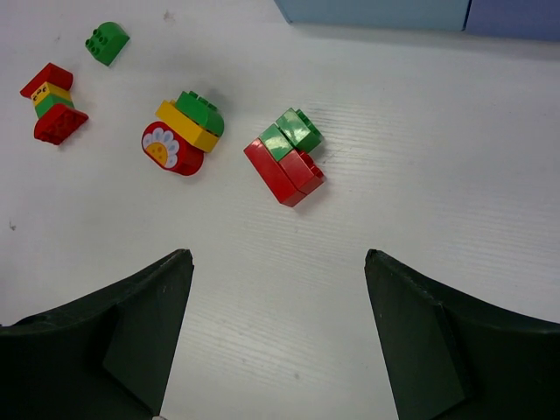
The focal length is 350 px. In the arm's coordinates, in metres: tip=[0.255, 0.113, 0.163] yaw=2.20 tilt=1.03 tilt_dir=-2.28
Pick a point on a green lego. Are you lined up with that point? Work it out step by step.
Green lego: pixel (108, 39)
Spot straight below the gripper: (348, 254)
Error right in the image ≈ -0.277 m
Error up in the image ≈ 0.261 m
Image right, in the arm's axes = (cos(yaw), sin(yaw)) = (cos(2.20), sin(2.20)) = (-0.589, 0.808)
Image up, in the arm's axes = (-sin(yaw), cos(yaw)) = (-0.808, -0.589)
Move = error right * image right + error up * image up = -0.277 * (-0.589, 0.808) + 0.261 * (-0.808, -0.589) = (-0.048, -0.378) m
Target = tip + move = (0.255, 0.113) + (-0.048, -0.378) = (0.207, -0.265) m
Length of the move = sqrt((-0.048)^2 + (-0.378)^2) = 0.381 m
Lined up (within 0.02 m)? 0.381 >= 0.02, so no
